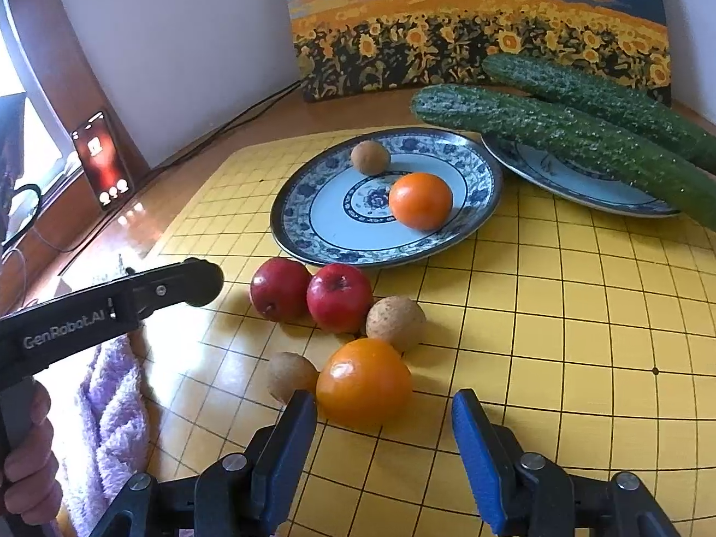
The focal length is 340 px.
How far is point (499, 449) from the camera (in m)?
0.08
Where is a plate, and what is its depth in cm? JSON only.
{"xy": [331, 213], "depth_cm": 20.7}
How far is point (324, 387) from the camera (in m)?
0.12
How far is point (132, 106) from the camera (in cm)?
34.2
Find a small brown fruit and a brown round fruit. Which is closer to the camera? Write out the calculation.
Small brown fruit: at (395, 319), depth ≈ 13.2 cm
Brown round fruit: at (371, 159), depth ≈ 20.9 cm
Comparison: 13.2 < 20.9
Answer: small brown fruit
